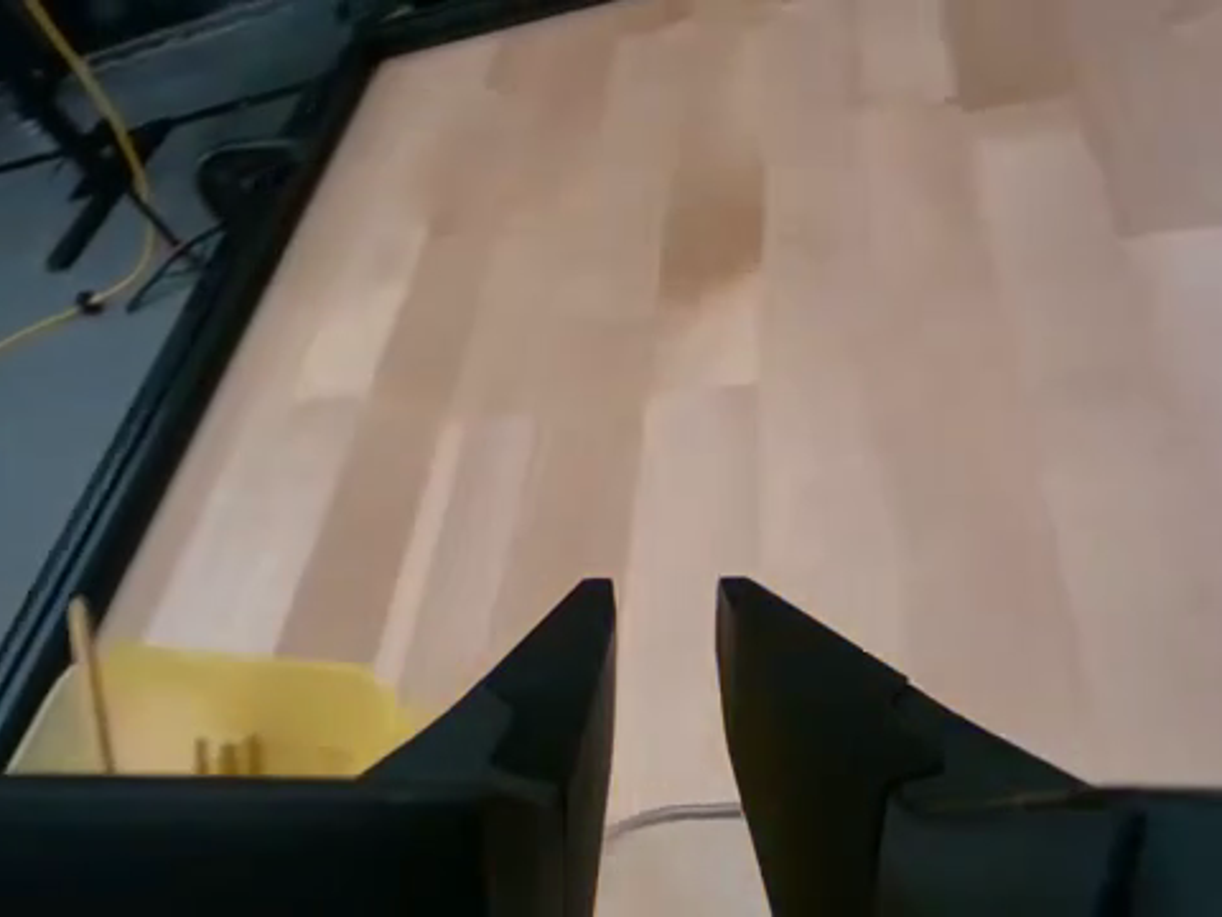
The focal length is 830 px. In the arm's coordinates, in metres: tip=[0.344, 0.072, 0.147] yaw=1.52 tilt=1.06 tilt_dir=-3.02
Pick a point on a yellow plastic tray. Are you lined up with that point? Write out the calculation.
Yellow plastic tray: pixel (327, 717)
Going straight down, the gripper lands at: (792, 885)
Gap right in the picture ≈ -0.136 m
Gap up in the picture ≈ 0.051 m
Picture right, in the arm's axes = (cos(yaw), sin(yaw)) = (cos(1.52), sin(1.52)) = (0.051, 0.999)
Picture up, in the arm's axes = (-sin(yaw), cos(yaw)) = (-0.999, 0.051)
Move = gap right × picture right + gap up × picture up = -0.136 × (0.051, 0.999) + 0.051 × (-0.999, 0.051) = (-0.058, -0.133) m
Goal = tip + move = (0.344, 0.072) + (-0.058, -0.133) = (0.286, -0.061) m
Length of the move = √((-0.058)² + (-0.133)²) = 0.145 m
Lined up (within 0.02 m)? 0.145 ≥ 0.02, so no
